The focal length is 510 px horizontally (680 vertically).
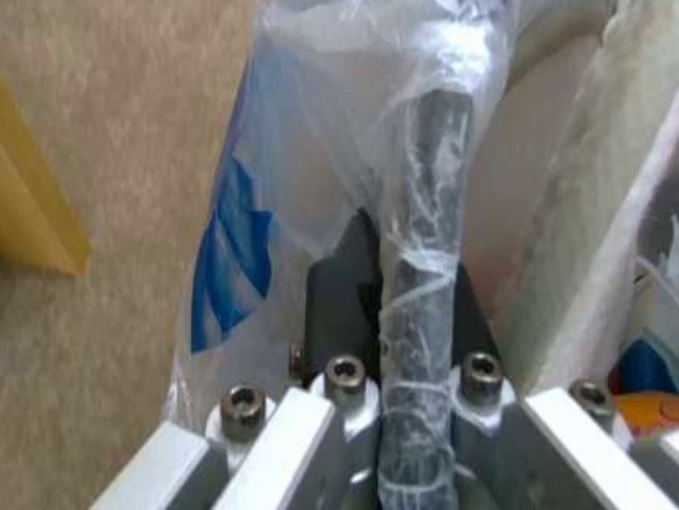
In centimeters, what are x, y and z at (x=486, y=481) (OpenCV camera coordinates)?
(2.7, 3.2, 9.6)

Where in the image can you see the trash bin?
[417, 189]

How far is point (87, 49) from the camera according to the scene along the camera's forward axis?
21.71 inches

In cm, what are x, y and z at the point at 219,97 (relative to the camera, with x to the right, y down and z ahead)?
(-12.6, -12.5, 54.2)

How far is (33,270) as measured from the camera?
0.46 m

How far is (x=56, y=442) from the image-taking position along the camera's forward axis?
41.1 cm

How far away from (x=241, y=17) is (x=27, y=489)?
0.41 metres

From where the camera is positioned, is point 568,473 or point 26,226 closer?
point 568,473

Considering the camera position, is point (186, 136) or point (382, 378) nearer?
point (382, 378)

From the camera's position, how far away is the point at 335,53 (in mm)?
108

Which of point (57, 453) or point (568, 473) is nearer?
point (568, 473)

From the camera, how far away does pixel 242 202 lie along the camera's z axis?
134 mm

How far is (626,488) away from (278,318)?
0.292 feet

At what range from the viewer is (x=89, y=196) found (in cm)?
49.1

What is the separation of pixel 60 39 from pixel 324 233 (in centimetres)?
55.0

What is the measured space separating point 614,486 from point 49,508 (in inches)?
17.14

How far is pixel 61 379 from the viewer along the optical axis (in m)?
0.43

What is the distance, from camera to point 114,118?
524 mm
